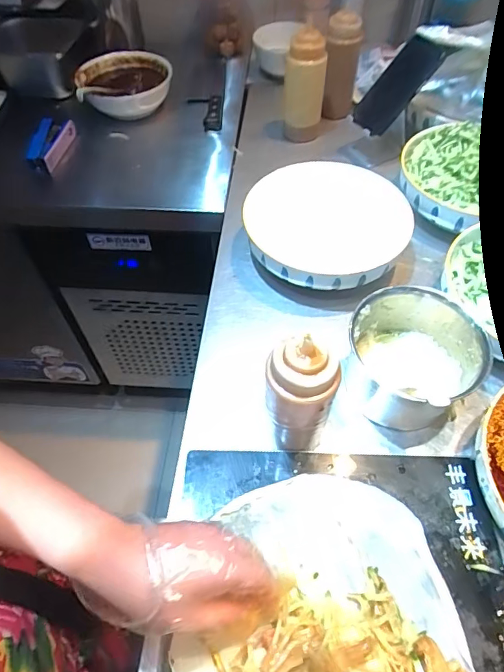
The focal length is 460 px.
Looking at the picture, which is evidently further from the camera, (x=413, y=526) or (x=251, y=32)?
(x=251, y=32)

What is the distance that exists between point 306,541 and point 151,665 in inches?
6.57

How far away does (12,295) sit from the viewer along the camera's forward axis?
963 mm

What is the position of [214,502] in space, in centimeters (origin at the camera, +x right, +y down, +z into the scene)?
(-3.6, 16.2, 44.5)

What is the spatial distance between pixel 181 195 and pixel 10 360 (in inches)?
27.55

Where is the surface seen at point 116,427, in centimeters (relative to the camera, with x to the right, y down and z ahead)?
(-40.7, 27.6, 137.8)

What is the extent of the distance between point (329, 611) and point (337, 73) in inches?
33.53

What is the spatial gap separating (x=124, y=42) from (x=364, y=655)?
1.12m

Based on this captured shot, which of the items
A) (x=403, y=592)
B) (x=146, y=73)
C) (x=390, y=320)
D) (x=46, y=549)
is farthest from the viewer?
(x=146, y=73)

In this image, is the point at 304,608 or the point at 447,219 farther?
the point at 447,219

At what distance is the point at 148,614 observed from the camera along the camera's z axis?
0.30m

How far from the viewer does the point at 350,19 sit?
2.597ft

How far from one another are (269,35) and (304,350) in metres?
0.94

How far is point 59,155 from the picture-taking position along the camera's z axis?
2.728ft

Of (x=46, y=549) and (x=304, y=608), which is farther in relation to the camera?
(x=304, y=608)

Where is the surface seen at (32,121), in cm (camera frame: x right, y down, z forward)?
(-39.8, -38.9, 82.8)

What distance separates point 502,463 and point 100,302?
79.0 centimetres

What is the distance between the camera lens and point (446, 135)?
2.348 feet

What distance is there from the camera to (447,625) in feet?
1.25

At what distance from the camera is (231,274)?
654mm

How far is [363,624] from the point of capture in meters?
0.38

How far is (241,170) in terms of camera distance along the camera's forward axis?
2.728 feet

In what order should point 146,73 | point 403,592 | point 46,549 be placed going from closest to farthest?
point 46,549, point 403,592, point 146,73
